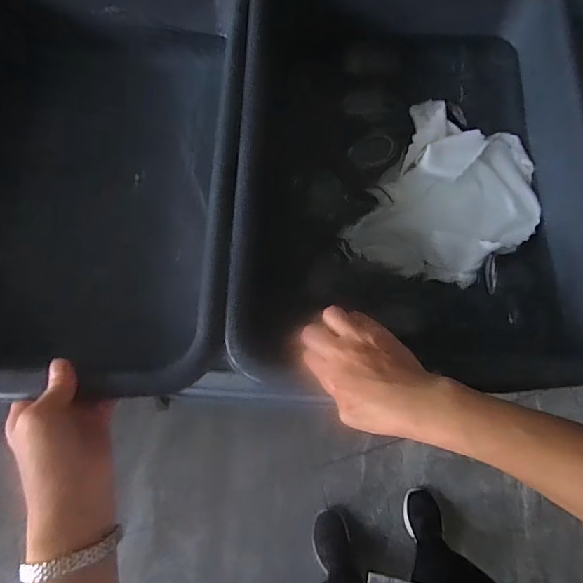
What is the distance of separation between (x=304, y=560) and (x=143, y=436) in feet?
1.917

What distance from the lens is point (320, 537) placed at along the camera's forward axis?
1.264 metres

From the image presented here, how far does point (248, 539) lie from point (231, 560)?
68 mm

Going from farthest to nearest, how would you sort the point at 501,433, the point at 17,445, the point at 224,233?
the point at 224,233, the point at 17,445, the point at 501,433

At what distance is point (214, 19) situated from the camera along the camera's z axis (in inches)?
22.92

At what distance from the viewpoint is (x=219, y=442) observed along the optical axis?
141.4 cm

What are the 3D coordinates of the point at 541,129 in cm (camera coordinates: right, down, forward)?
(30.7, -19.9, 50.3)

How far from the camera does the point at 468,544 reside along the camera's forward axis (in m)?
1.216

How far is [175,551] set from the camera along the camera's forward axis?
1.349m

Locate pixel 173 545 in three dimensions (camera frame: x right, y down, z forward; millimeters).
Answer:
(-320, 714, 1355)

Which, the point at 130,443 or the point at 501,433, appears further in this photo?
the point at 130,443

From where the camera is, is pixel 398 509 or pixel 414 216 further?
pixel 398 509

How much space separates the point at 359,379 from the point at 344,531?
43.13 inches

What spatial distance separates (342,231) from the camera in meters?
0.531

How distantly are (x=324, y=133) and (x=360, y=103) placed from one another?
2.97 inches

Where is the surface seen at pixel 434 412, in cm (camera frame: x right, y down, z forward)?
(10.9, 9.1, 32.9)

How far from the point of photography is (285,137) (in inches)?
21.18

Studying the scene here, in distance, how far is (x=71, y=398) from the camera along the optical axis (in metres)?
0.391

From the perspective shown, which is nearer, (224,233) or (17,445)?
(17,445)

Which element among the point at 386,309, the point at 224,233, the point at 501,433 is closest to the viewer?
the point at 501,433

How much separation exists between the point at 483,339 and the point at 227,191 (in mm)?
315

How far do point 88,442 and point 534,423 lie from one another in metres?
0.344

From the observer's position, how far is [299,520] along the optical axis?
1.293 meters
